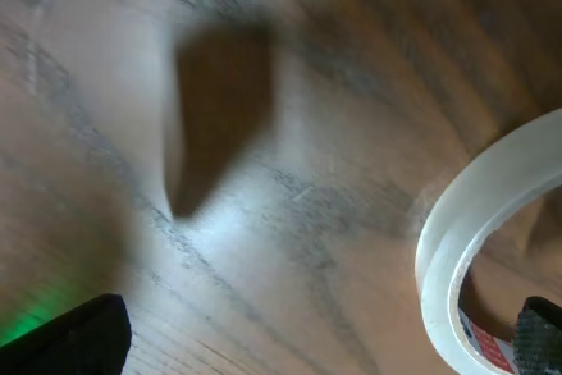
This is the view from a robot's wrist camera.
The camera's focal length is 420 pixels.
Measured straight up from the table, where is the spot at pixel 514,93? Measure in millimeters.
0 millimeters.
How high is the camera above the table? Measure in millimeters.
86 millimeters.
